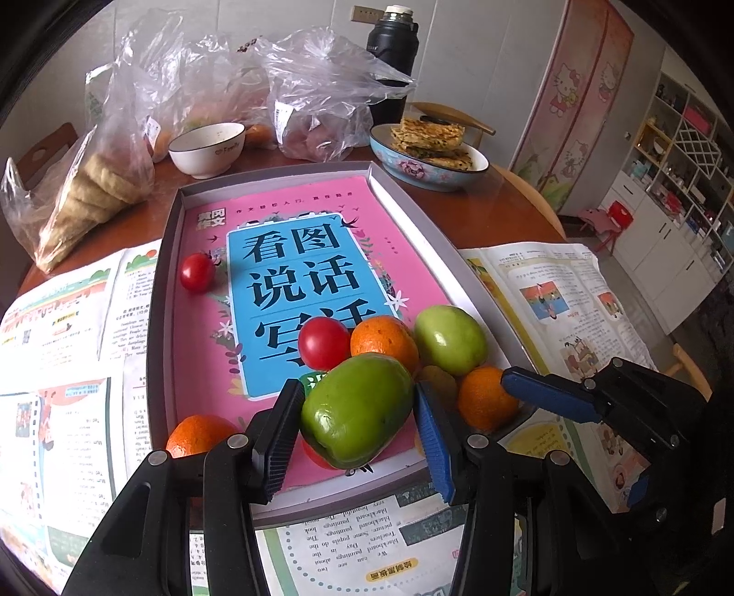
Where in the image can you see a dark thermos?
(392, 55)

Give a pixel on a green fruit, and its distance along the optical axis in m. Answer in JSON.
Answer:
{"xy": [356, 413], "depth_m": 0.092}

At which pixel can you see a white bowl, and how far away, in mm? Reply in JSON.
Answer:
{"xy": [207, 149], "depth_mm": 267}

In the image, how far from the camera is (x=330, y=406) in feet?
0.305

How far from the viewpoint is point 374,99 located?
0.292 metres

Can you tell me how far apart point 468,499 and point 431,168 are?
1.114ft

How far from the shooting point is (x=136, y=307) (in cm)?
18.8

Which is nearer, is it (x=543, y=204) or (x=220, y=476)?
(x=220, y=476)

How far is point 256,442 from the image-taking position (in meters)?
0.076

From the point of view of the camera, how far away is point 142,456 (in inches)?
4.90

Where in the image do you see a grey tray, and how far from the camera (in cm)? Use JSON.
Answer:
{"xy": [413, 216], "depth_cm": 25.6}

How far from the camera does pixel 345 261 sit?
23.1cm

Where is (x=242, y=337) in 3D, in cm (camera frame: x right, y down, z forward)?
(-8.0, 1.6, 17.8)

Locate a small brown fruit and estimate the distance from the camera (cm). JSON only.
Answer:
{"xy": [441, 381], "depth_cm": 15.3}

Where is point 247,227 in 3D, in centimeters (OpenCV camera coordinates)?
(-10.9, -8.2, 24.7)

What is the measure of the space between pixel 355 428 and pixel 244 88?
47.2 centimetres

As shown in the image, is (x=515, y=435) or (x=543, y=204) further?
(x=543, y=204)

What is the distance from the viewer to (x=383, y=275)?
0.746ft

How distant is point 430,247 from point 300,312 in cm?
12.7

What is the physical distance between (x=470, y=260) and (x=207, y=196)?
289 millimetres

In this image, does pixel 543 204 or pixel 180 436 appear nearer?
pixel 180 436

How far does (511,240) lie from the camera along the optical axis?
0.319 meters
